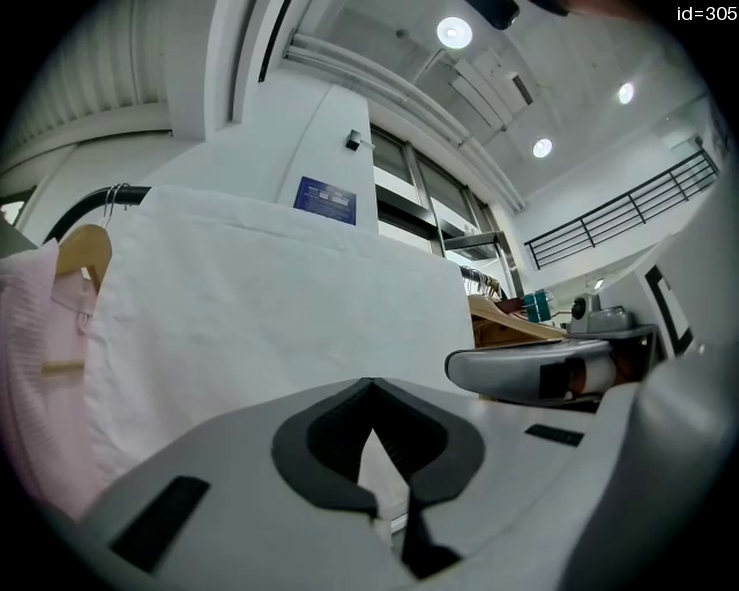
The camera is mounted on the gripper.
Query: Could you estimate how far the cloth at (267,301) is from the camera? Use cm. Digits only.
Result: 15.2
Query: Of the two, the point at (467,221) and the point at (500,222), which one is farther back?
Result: point at (500,222)
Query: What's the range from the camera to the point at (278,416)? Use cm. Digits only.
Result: 6.1
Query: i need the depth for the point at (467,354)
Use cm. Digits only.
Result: 10.0
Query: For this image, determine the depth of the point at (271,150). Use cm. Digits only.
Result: 69.9
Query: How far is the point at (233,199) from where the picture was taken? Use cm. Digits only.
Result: 15.8
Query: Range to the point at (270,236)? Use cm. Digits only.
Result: 17.1
